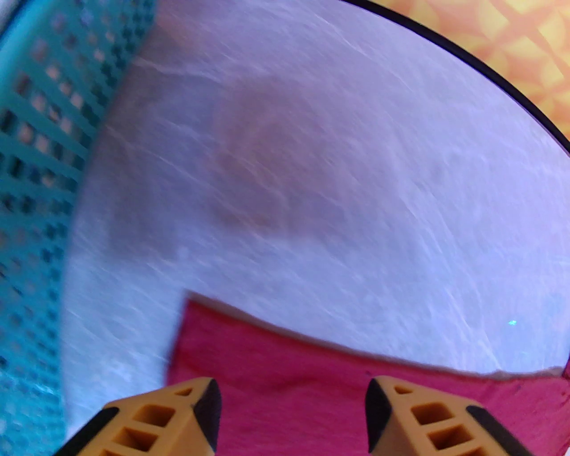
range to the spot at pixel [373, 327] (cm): 15.1
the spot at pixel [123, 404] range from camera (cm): 6.2
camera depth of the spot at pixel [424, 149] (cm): 15.5
